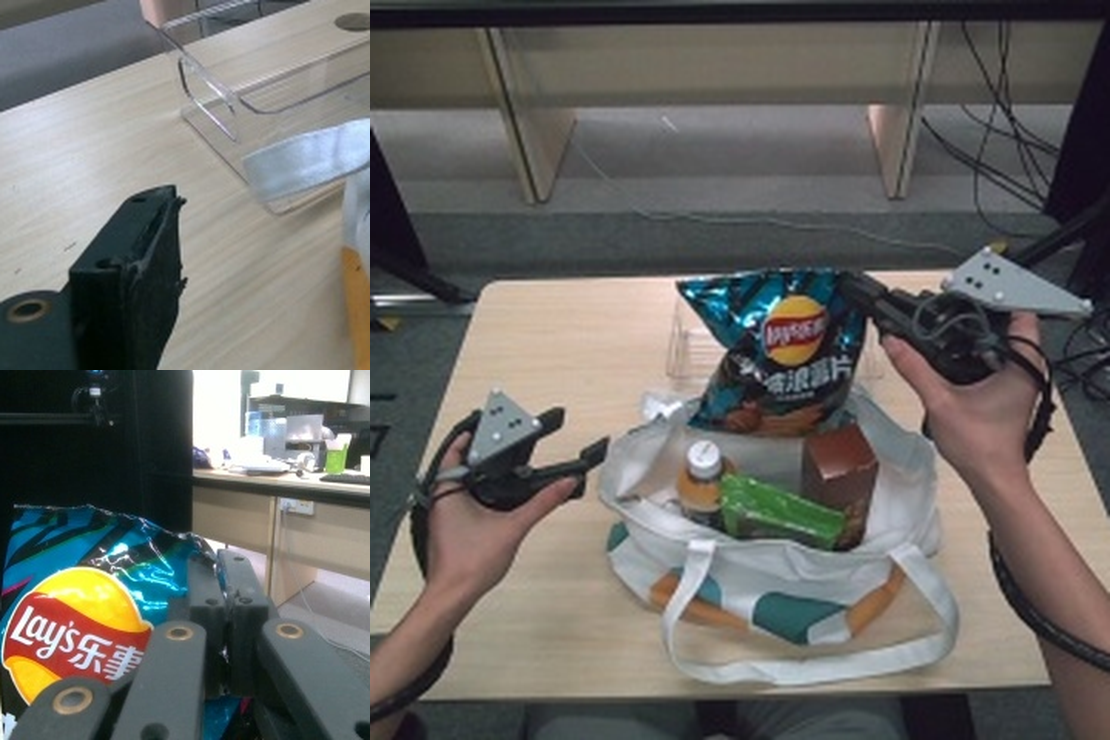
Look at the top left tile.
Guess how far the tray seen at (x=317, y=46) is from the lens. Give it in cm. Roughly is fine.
Around 46 cm.

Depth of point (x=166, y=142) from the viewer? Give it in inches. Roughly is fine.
Around 15 in.

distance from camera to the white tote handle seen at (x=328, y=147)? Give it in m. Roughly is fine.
Around 0.18 m.

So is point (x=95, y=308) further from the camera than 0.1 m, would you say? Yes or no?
No.

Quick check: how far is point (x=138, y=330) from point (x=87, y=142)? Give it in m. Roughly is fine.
Around 0.34 m.

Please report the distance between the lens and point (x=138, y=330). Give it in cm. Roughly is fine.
Around 7 cm.

